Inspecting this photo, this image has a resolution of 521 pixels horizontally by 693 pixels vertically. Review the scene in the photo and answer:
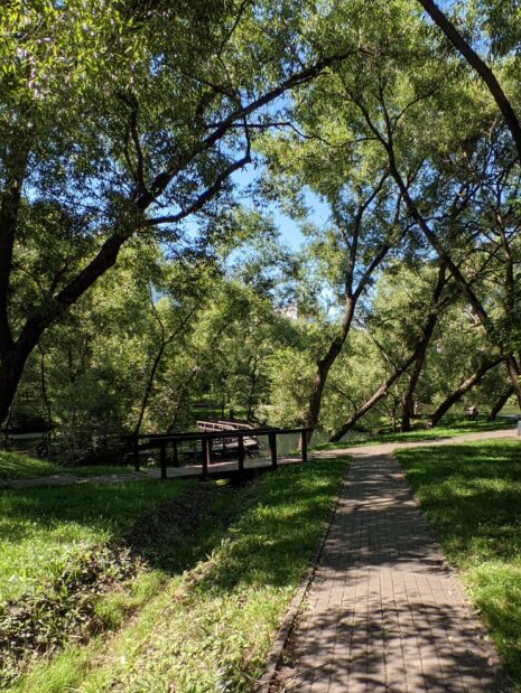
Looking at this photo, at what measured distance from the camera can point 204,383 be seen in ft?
91.7

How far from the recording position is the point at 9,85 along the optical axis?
25.7 ft

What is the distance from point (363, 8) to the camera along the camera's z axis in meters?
12.0

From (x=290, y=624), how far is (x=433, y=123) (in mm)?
14094

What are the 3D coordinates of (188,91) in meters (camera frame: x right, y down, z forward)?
(-0.99, -3.64, 8.12)

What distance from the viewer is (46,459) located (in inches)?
848

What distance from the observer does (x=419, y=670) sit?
136 inches

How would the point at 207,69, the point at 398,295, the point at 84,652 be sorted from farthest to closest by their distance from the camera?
the point at 398,295, the point at 207,69, the point at 84,652

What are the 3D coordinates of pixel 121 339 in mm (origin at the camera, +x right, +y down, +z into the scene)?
(-6807, -36, 25667)

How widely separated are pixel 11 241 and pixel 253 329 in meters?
17.0

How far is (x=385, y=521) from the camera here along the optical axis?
7532 mm

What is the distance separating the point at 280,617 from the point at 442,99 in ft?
45.6

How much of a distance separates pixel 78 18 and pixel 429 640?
667cm

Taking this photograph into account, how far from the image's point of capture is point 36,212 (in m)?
12.4

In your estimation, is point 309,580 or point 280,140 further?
point 280,140

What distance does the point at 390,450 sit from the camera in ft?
52.5

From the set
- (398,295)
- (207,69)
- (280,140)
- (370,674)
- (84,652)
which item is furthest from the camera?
(398,295)

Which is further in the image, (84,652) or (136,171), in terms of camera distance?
(136,171)

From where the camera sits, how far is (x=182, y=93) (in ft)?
25.8

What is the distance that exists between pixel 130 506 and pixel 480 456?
29.9 feet

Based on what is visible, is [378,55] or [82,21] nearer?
[82,21]

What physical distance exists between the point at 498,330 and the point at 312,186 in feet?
28.8

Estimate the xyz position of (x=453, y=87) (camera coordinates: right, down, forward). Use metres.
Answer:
(5.11, -6.56, 13.71)
